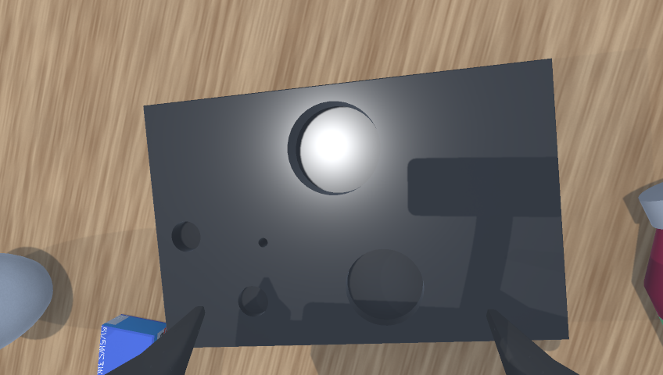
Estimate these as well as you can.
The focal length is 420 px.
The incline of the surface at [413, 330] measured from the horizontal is 0°.
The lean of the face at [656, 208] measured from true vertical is 18°.
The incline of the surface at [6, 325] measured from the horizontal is 88°.
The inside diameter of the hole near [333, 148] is 5cm.
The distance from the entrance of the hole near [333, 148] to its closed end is 2cm.
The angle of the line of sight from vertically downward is 9°.
